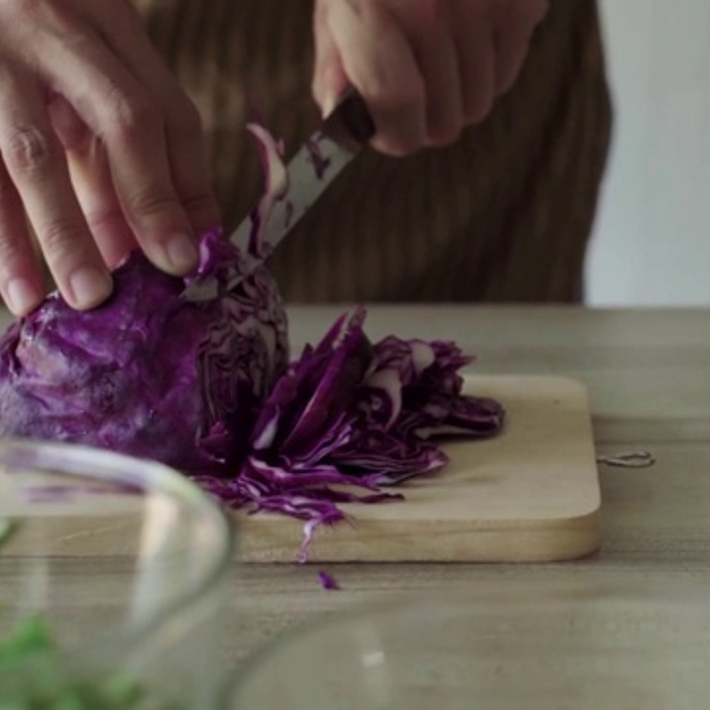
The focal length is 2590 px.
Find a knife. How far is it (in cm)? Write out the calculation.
Position in the image: (294, 194)
Opposite edges: (202, 300), (365, 105)
Span in the image = sqrt((365 - 202)^2 + (300 - 105)^2) = 254 px
Actual span ≈ 12.6 cm
Depth = focal length * actual span / span in the image = 2590 * 12.6 / 254 = 128.5 cm
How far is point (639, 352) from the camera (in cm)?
133.8
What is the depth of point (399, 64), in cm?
141.4
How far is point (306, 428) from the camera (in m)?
1.097
